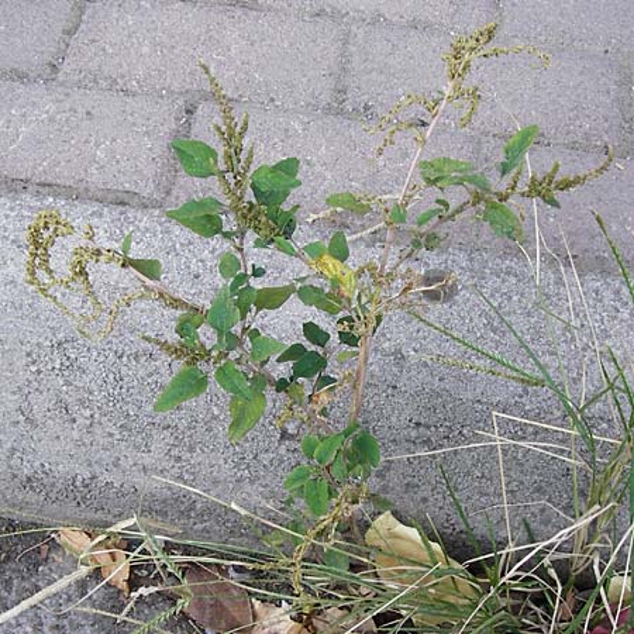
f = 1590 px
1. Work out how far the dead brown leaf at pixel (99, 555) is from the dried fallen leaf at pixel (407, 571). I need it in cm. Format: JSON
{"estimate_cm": 20}
